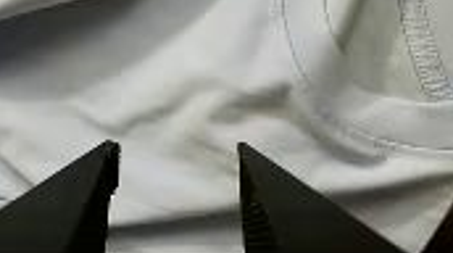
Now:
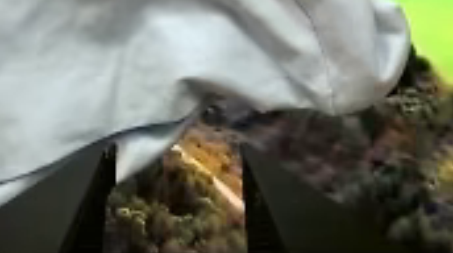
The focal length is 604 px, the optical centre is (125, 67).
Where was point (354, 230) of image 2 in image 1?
on the gripper
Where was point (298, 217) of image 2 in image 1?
on the gripper
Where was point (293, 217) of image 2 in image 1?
on the gripper
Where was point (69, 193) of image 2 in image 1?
on the gripper
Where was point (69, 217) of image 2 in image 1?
on the gripper
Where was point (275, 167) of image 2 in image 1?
on the gripper
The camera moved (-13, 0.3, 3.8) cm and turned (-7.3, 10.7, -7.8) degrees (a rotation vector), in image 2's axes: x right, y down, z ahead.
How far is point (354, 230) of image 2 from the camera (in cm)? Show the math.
Same point in image 1: it moves with the camera, so can't triangulate
Depth ≈ 11.2 cm
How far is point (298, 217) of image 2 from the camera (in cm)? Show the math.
Same point in image 1: it moves with the camera, so can't triangulate
Depth ≈ 11.8 cm
